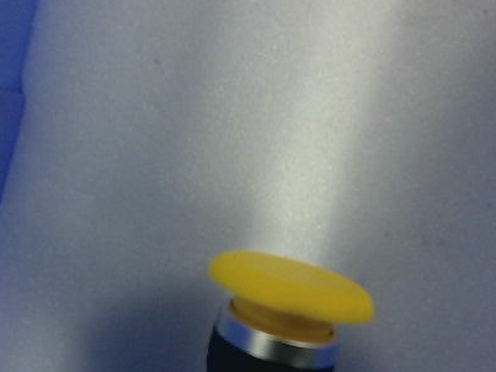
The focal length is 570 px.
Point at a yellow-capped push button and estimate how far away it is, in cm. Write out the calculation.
Position in the image: (291, 299)
Endpoints: (213, 280), (368, 319)
Size in pixels = √((368 - 213)² + (319 - 280)²) = 160 px
True size ≈ 4.4 cm
Distance = focal length × true size / size in pixels = 570 × 4.4 / 160 = 15.7 cm
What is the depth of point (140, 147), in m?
0.162
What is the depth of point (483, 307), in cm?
16.9
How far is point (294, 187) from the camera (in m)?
0.164
